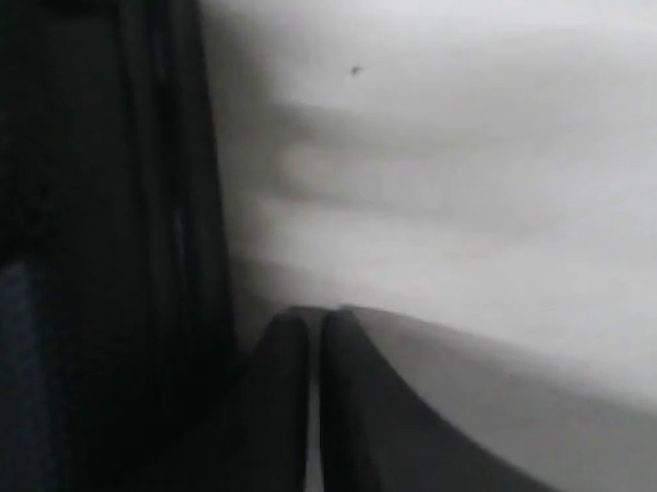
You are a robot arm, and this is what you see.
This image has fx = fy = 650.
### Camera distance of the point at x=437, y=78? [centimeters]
11.1

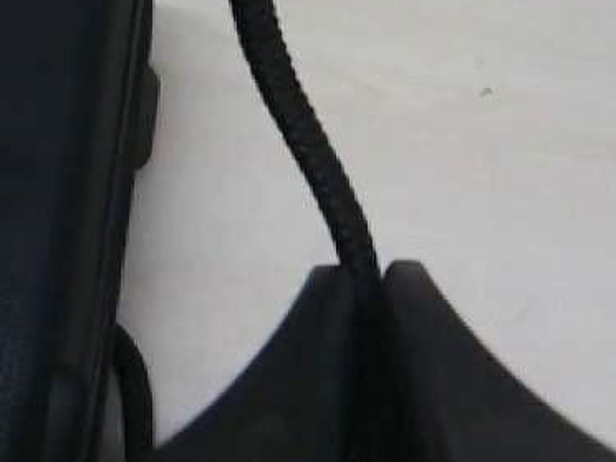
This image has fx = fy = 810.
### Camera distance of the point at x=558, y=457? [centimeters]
7.0

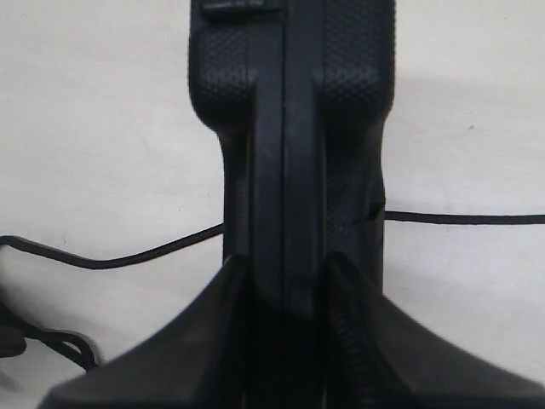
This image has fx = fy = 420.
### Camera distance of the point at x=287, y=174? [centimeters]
10.9

